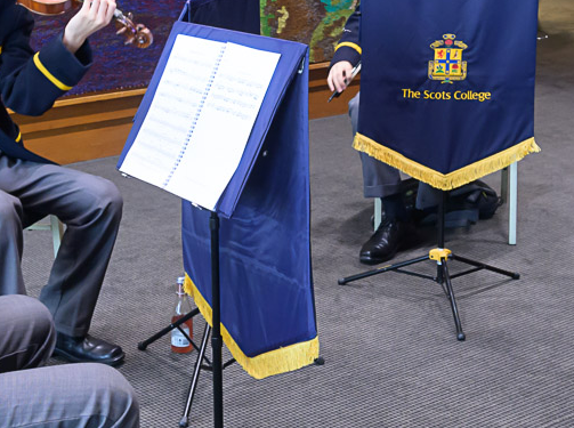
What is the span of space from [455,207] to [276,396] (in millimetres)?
1473

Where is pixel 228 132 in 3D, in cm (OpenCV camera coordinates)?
(-10, -14, 190)

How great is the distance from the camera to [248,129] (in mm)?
1864

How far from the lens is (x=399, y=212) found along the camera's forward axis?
149 inches

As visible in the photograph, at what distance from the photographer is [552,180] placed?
4.51 metres

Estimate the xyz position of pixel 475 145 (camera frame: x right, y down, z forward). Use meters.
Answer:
(0.55, -0.20, 3.28)

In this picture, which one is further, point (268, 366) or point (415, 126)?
point (415, 126)

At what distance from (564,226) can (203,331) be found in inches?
70.6

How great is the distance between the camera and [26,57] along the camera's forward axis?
3033 mm

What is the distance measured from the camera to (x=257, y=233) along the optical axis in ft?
6.77

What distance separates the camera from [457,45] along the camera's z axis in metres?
3.20

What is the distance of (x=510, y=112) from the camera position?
326cm

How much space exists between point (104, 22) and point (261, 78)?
1.13 metres

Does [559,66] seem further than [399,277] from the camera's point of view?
Yes

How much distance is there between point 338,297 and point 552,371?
2.49 ft

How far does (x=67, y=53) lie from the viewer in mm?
2893

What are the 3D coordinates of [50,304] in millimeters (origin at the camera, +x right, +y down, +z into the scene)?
(-625, 239, 3000)

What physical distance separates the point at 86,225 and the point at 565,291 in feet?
4.79

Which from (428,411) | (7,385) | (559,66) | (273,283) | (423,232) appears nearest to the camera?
(7,385)

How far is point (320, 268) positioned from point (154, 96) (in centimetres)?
165

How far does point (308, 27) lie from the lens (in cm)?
541

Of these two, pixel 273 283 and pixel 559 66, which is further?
pixel 559 66

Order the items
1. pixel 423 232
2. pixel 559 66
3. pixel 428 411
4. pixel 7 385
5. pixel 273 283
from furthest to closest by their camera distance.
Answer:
pixel 559 66, pixel 423 232, pixel 428 411, pixel 273 283, pixel 7 385
